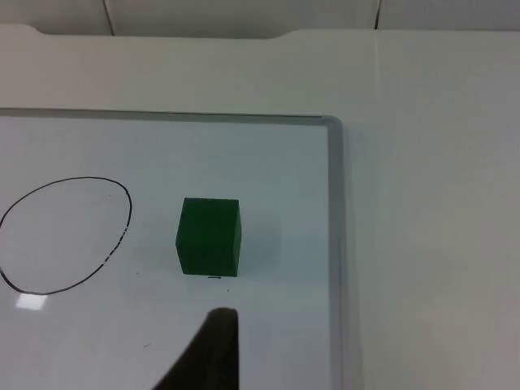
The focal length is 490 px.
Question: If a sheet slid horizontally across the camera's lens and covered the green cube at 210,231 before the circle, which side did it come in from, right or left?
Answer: right

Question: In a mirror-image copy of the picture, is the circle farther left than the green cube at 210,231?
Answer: no

